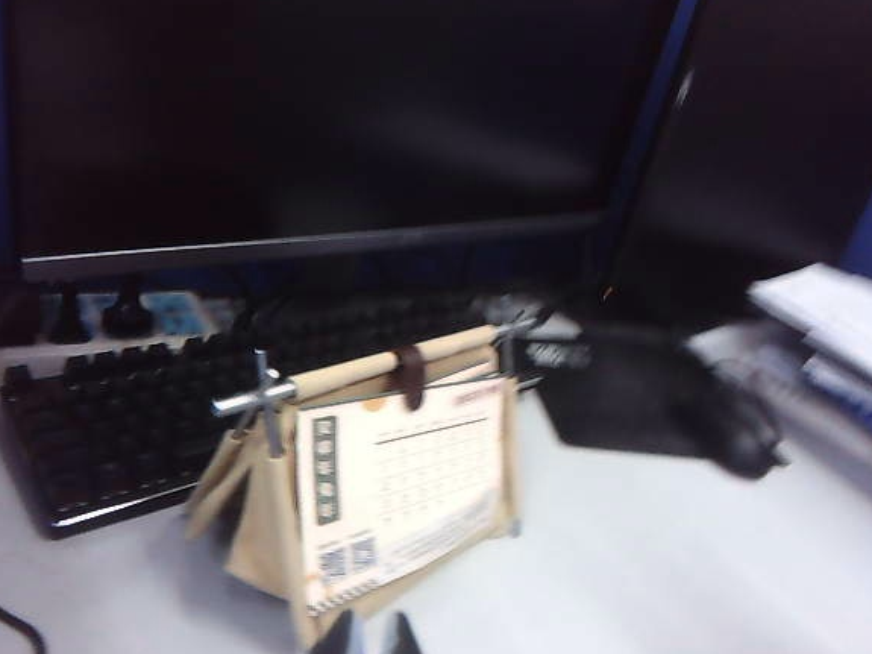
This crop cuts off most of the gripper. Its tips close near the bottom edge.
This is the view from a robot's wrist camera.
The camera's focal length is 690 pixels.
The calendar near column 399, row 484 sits sixteen inches from the camera.
